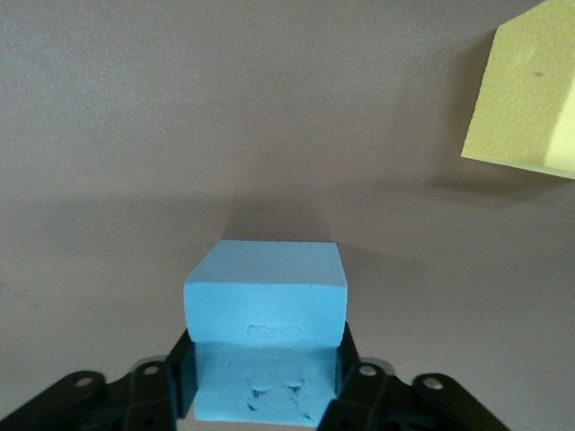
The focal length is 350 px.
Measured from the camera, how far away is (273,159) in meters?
0.172

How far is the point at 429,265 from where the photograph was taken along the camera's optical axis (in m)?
0.183

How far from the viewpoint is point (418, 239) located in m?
0.180

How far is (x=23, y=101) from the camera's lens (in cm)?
16.8

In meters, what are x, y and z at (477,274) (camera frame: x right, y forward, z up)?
(0.099, 0.183, -0.029)

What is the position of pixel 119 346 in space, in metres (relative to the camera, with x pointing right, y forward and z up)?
(-0.097, 0.196, -0.072)

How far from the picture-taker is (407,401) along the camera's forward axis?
4.17 inches

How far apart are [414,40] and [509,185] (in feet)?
0.278

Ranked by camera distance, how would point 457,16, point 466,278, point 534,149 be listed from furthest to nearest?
point 466,278 > point 457,16 > point 534,149

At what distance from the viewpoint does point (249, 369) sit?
134 millimetres

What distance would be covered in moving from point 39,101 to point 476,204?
221 millimetres

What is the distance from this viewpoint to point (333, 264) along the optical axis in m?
0.150

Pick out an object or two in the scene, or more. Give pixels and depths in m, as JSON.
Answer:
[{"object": "light blue cube", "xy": [267, 309], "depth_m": 0.129}]

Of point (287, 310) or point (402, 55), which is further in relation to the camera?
point (402, 55)

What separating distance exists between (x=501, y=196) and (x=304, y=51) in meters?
0.120

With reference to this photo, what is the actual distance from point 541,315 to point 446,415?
13.5 centimetres

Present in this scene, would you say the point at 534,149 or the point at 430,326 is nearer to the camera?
the point at 534,149

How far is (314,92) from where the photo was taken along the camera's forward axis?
0.165 meters
